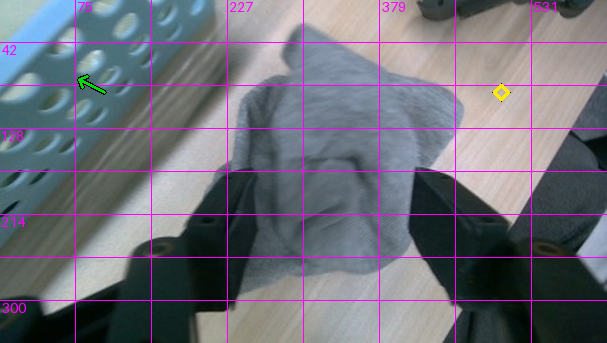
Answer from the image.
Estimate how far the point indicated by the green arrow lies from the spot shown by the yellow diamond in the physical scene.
~8.4 in

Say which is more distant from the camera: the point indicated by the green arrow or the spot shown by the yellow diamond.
The spot shown by the yellow diamond

